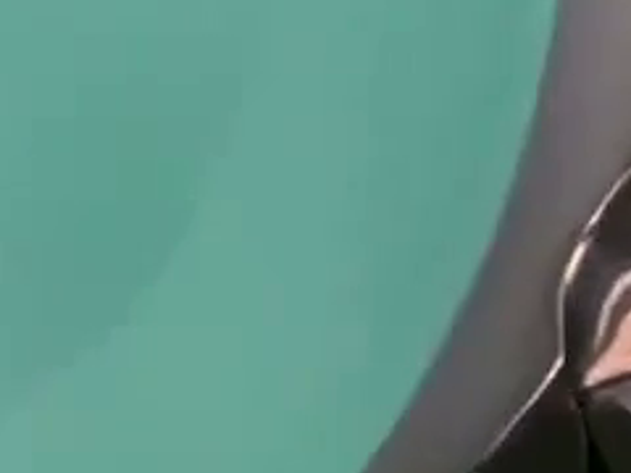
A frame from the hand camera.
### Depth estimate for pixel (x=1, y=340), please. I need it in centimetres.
13.7cm

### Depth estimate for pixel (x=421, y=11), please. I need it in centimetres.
10.6cm

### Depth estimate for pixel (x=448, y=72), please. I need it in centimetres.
10.5cm

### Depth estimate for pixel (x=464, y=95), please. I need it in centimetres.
10.4cm

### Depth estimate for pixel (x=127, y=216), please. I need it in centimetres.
12.9cm

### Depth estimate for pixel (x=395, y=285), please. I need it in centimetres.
11.1cm

